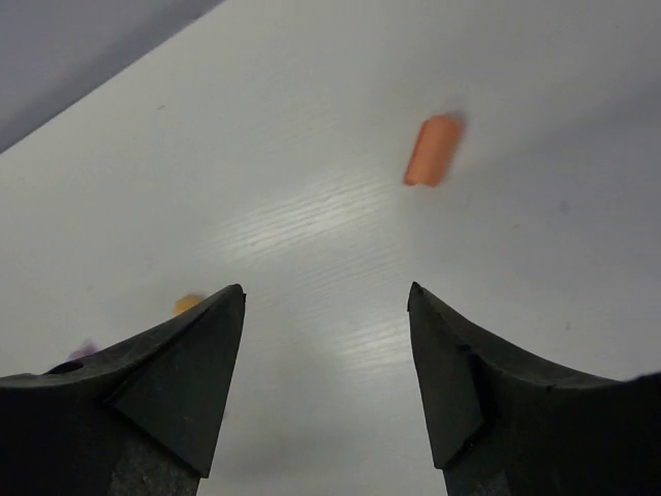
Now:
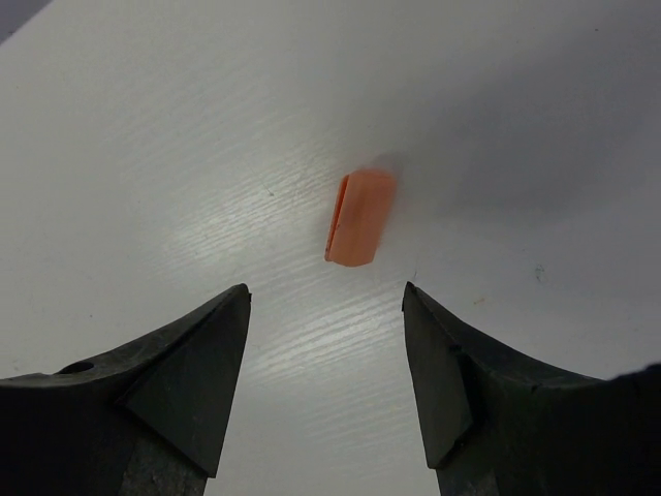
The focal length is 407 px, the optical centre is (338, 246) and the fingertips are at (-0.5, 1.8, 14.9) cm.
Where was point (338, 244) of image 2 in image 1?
[417, 167]
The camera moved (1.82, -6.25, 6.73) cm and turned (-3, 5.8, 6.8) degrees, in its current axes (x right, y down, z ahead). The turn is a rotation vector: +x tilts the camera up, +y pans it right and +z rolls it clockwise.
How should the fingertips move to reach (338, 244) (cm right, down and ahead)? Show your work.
Same point in image 1: (417, 167)
Lens distortion: small
Without the rotation = (417, 167) rotated by (3, -5.8, -6.8) degrees = (365, 139)
Shift in y = 139 - 244 = -105 px
Pixels from centre = 139 - 246 = -107 px
Depth = (focal length × move down - pixels from centre × move ahead) / shift = (407 × (-6.25) - (-107) × 6.73) / (-105) = (-2543.75 - (-720.11)) / (-105) = -1823.64 / (-105) = 17.4 cm
Right of the camera = (x - centre x) × depth / focal length = (338 - 338) × 17.4 / 407 = 0.0 cm
Down from the camera = (y - centre y) × depth / focal length = (244 - 246) × 17.4 / 407 = -0.1 cm
Offset = (right, down, depth) - fingertips = (0.0, -0.1, 17.4) - (-0.5, 1.8, 14.9) = (0.5, -1.9, 2.5) cm
Would closing now pinch that exact spot? no
